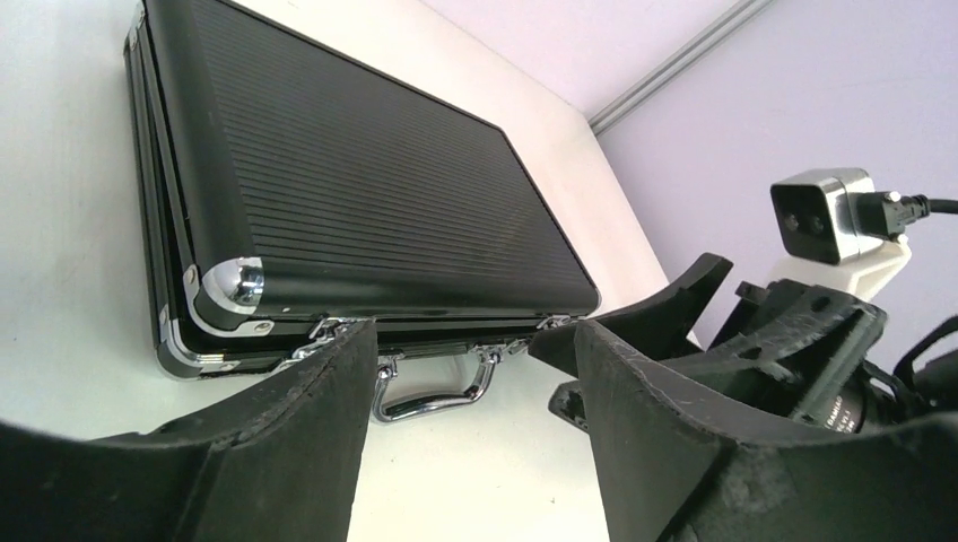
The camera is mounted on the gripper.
Distance from the claw tips to the metal handle @ column 417, row 405 is estimated at 167 millimetres.
